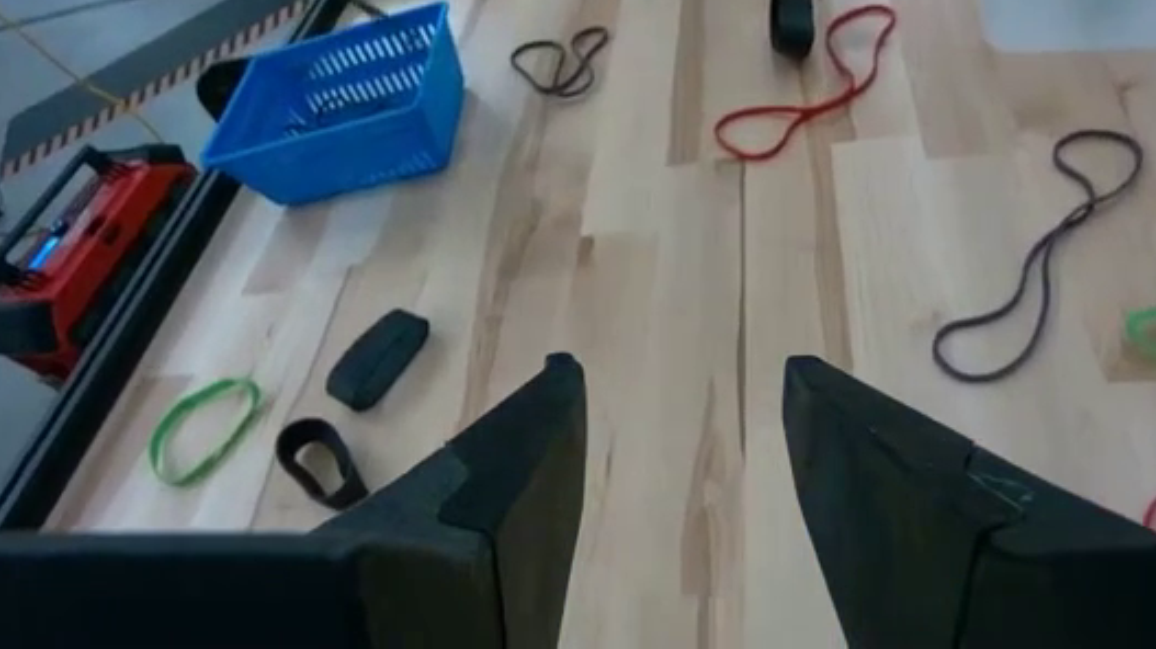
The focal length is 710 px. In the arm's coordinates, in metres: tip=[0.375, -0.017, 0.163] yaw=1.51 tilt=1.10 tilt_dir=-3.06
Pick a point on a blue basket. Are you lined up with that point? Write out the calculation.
Blue basket: pixel (341, 147)
Spot straight below the gripper: below the image
Offset right in the image: about -0.218 m
Offset up in the image: about 0.274 m
Image right, in the arm's axes = (cos(yaw), sin(yaw)) = (cos(1.51), sin(1.51)) = (0.061, 0.998)
Image up, in the arm's axes = (-sin(yaw), cos(yaw)) = (-0.998, 0.061)
Move = offset right * image right + offset up * image up = -0.218 * (0.061, 0.998) + 0.274 * (-0.998, 0.061) = (-0.287, -0.201) m
Target = tip + move = (0.375, -0.017) + (-0.287, -0.201) = (0.088, -0.218) m
Length of the move = sqrt((-0.287)^2 + (-0.201)^2) = 0.350 m
Lined up (within 0.02 m)? 0.350 >= 0.02, so no
